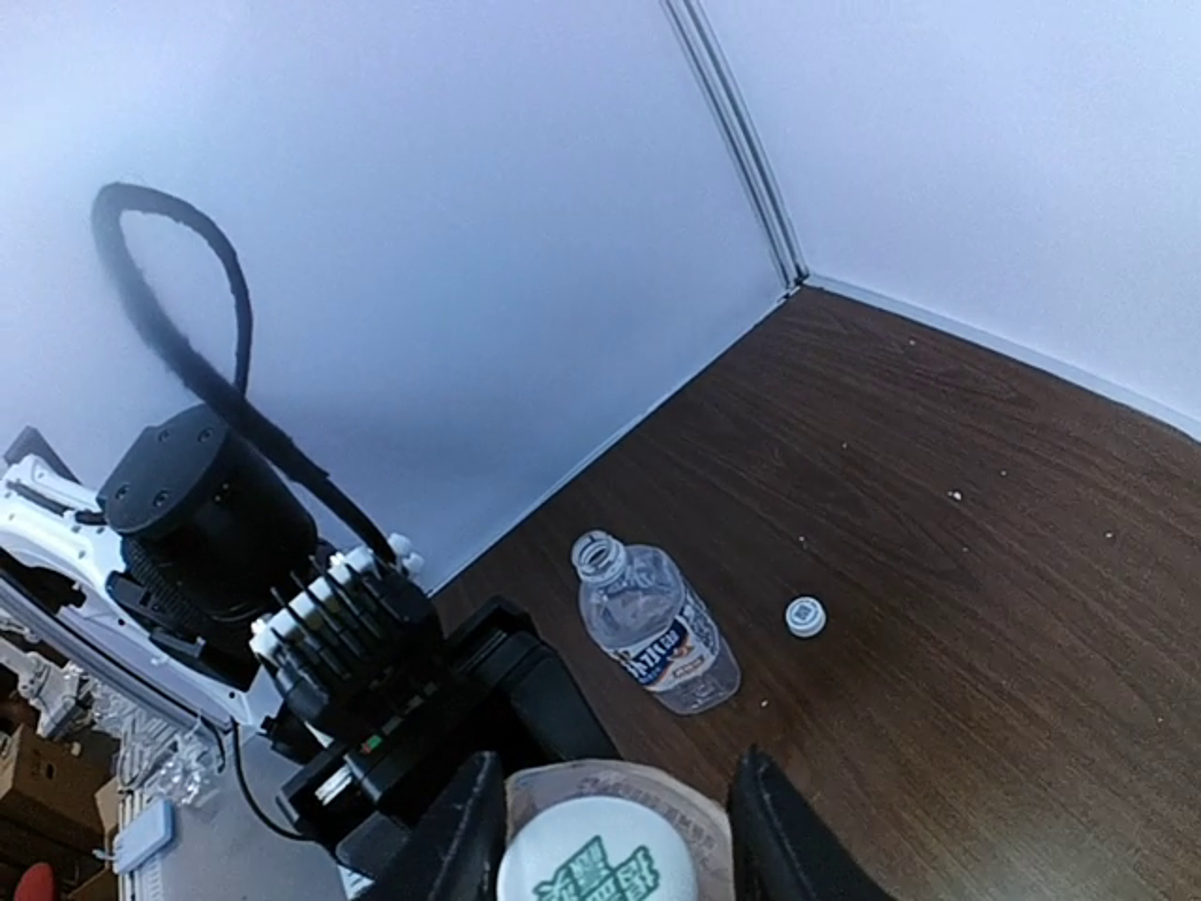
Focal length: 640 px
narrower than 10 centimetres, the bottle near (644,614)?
Yes

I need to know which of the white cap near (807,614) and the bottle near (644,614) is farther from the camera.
The white cap

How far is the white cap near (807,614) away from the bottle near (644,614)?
16.7 centimetres

